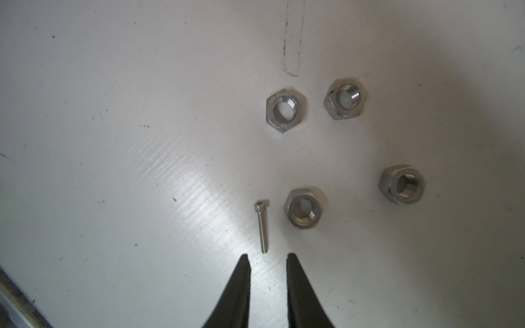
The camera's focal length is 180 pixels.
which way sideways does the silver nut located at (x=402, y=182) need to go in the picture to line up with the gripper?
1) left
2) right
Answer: 1)
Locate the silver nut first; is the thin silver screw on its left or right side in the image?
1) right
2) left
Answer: 2)
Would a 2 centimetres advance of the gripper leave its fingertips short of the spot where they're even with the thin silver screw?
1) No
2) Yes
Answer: 2)
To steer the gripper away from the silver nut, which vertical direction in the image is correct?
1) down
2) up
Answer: 1)
